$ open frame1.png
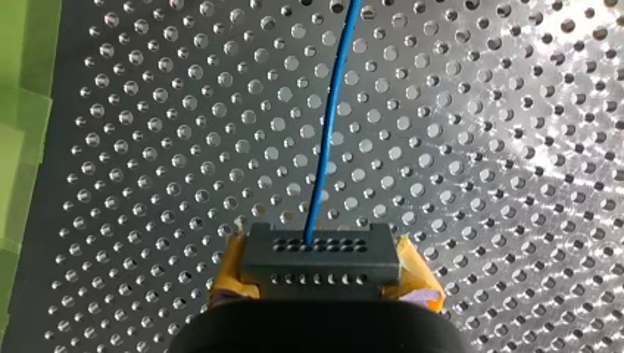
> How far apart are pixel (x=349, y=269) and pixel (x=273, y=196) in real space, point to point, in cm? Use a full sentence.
As the crow flies, pixel (x=349, y=269) to pixel (x=273, y=196) is 18.9 cm.
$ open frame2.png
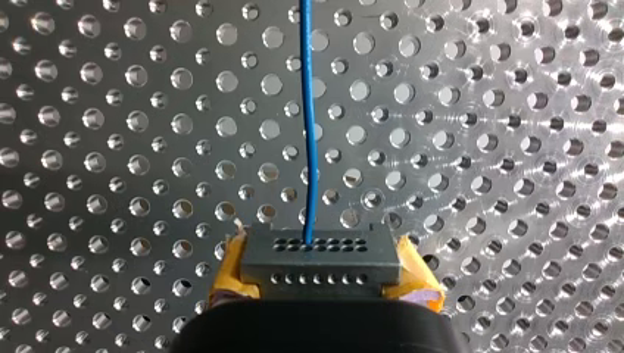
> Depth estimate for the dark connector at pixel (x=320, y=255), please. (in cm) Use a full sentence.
The camera sees the dark connector at pixel (x=320, y=255) at a depth of 11.6 cm.
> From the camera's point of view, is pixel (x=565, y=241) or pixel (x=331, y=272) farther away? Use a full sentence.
Of pixel (x=331, y=272) and pixel (x=565, y=241), the more distant from the viewpoint is pixel (x=565, y=241).
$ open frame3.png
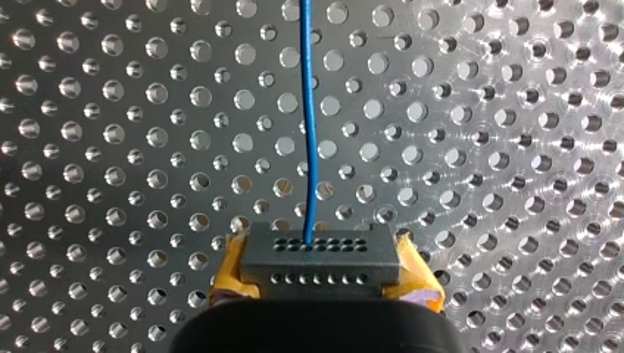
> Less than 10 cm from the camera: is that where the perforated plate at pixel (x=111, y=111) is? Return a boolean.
false
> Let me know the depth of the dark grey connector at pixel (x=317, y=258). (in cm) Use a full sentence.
The distance between the lens and the dark grey connector at pixel (x=317, y=258) is 11.2 cm.
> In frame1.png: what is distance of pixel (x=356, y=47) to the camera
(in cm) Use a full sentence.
The estimated depth of pixel (x=356, y=47) from the camera is 28.3 cm.
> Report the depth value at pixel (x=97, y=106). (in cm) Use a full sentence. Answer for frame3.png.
Relative to the camera, pixel (x=97, y=106) sits at a depth of 20.7 cm.
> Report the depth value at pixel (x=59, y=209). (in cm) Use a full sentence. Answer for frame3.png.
Pixel (x=59, y=209) appears at a camera distance of 21.6 cm.
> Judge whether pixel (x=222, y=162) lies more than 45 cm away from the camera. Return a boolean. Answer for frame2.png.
false
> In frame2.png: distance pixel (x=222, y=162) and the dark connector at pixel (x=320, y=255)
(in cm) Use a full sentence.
In the real scene, pixel (x=222, y=162) and the dark connector at pixel (x=320, y=255) are separated by 10.6 cm, point to point.
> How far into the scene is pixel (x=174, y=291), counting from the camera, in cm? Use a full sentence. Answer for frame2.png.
Pixel (x=174, y=291) lies at roughly 22.0 cm from the camera.
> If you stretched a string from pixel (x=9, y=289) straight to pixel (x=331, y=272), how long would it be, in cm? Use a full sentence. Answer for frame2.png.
The distance separating pixel (x=9, y=289) and pixel (x=331, y=272) is roughly 18.9 cm.
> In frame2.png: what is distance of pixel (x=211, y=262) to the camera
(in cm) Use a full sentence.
The z-distance from the camera to pixel (x=211, y=262) is 21.7 cm.
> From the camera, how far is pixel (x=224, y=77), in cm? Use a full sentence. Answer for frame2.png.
From the look of it, pixel (x=224, y=77) is 19.9 cm from the camera.
